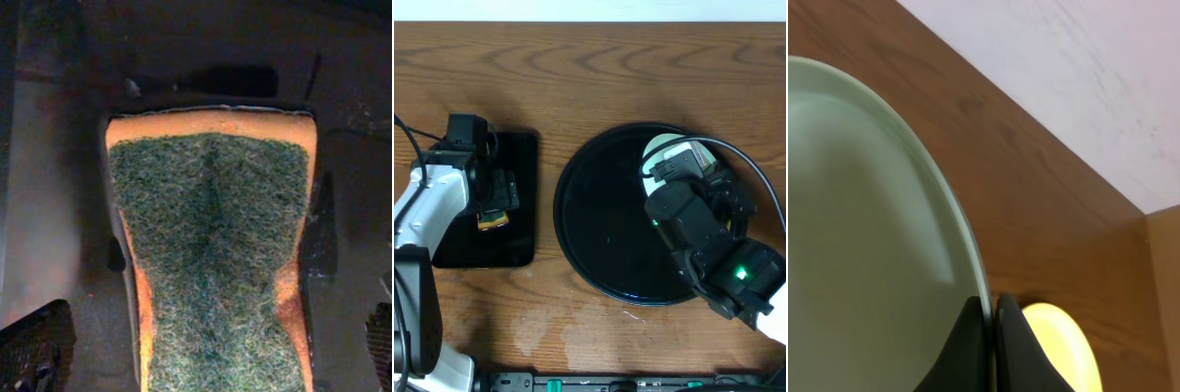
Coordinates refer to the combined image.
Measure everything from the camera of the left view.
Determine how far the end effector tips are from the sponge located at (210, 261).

0.018 metres

